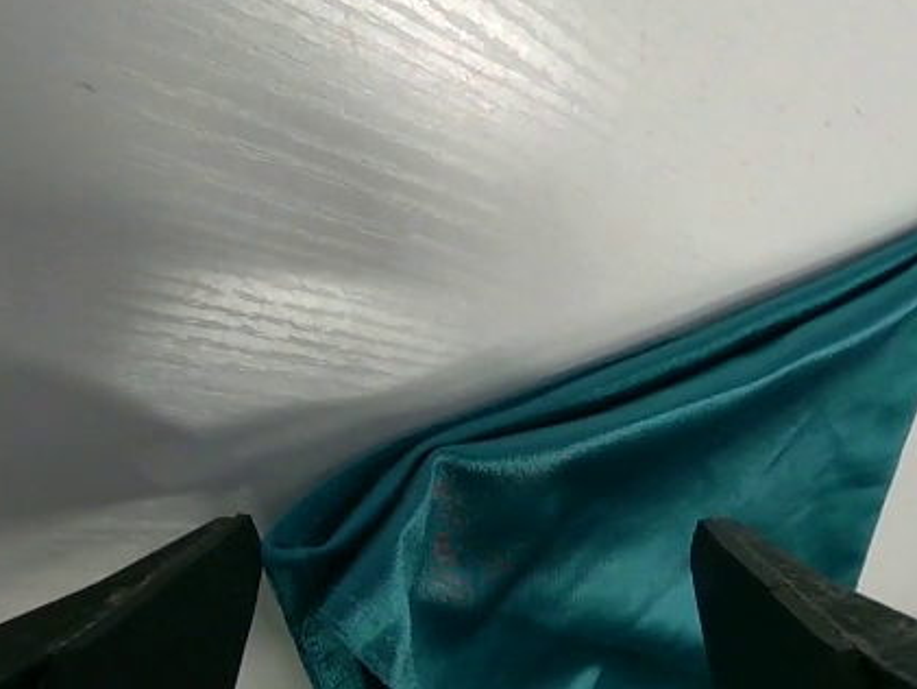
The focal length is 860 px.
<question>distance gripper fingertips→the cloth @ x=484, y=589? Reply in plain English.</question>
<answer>Close to 6.3 cm.</answer>
